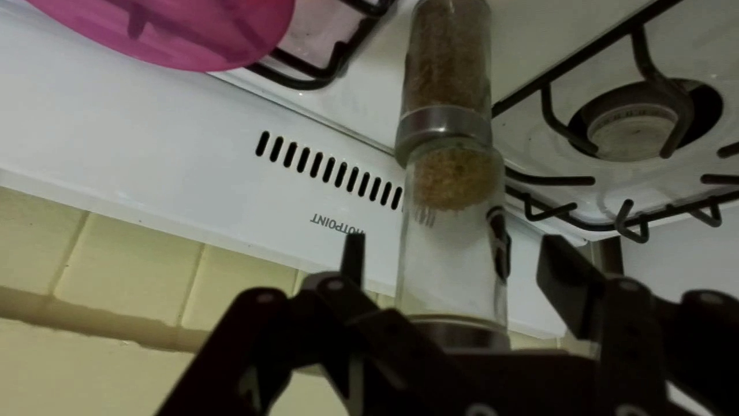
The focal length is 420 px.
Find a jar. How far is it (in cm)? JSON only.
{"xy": [452, 251], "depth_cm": 16.0}
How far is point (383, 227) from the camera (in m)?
0.35
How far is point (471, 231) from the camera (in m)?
0.16
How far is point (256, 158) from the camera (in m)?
0.30
